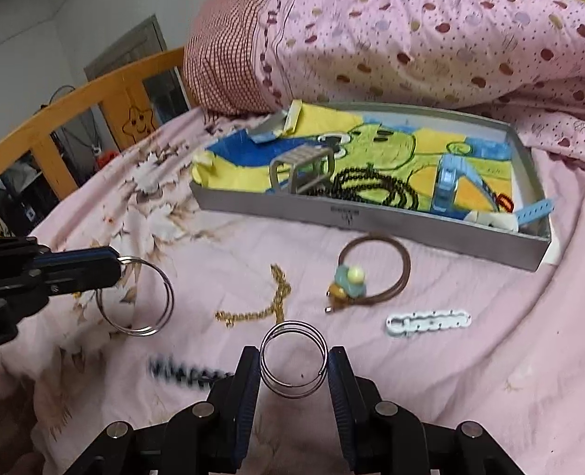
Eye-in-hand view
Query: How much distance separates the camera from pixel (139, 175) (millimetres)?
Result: 471 mm
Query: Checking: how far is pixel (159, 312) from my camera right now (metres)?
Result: 0.206 m
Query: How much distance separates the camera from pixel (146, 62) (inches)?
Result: 20.9 in
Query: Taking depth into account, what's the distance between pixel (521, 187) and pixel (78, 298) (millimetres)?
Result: 495 mm
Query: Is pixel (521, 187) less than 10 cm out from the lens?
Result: no
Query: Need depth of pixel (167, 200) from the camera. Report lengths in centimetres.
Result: 35.6 cm
